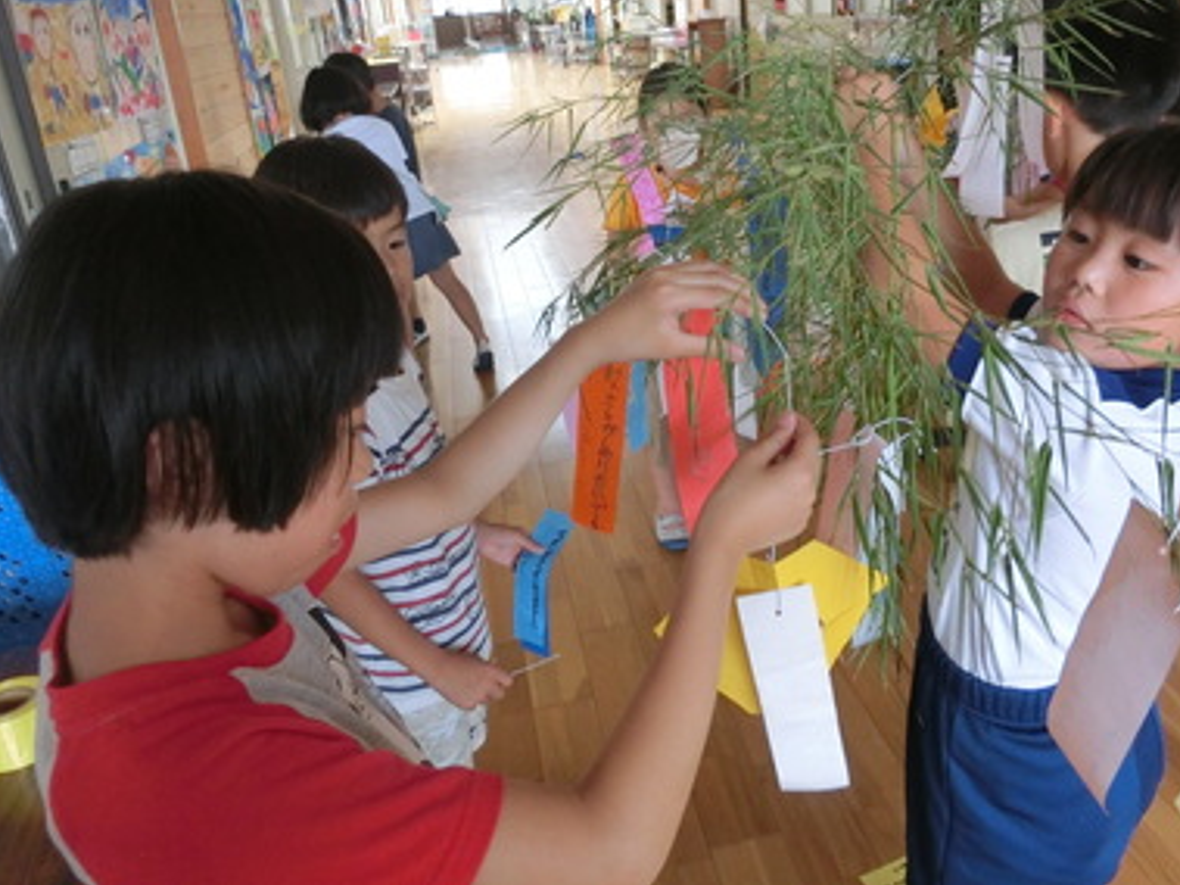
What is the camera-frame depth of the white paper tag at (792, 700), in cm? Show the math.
Edges: (772, 589), (817, 792)
Real size parallel to the image plane ≈ 14.5 cm
Apparent size = √((817 - 772)² + (792 - 589)²) = 208 px
Focal length ≈ 950 px
Distance from the camera = focal length · real size / apparent size = 950 · 14.5 / 208 = 66.2 cm
